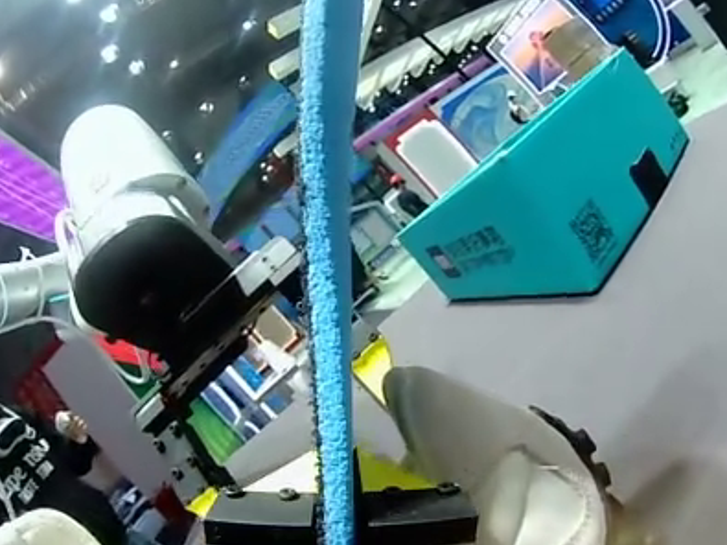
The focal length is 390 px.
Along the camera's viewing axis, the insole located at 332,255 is 2.6 in out.
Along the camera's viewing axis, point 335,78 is 2.5 in out.
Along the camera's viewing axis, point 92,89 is 183.1 in out.
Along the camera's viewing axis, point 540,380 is 10.3 in out.
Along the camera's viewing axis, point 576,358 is 9.7 in out.
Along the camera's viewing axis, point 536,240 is 12.7 in out.
